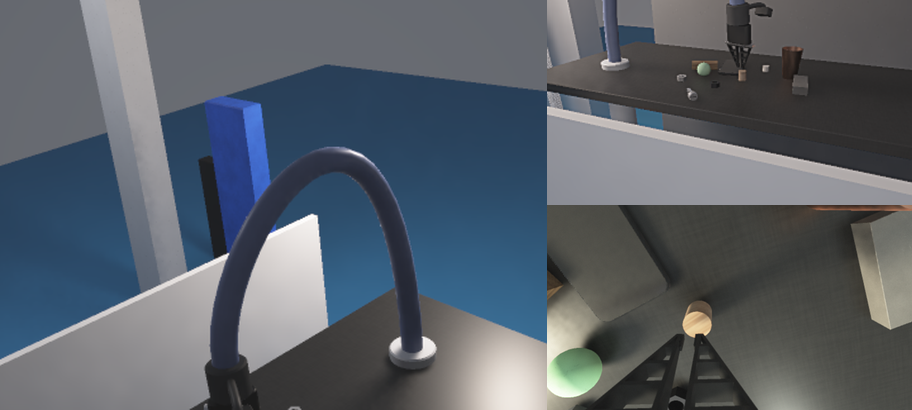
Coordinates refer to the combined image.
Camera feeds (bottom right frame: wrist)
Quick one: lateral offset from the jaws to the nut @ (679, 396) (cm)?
left by 1.9cm
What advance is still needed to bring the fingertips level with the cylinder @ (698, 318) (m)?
0.011m
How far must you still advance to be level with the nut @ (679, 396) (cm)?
1.6cm
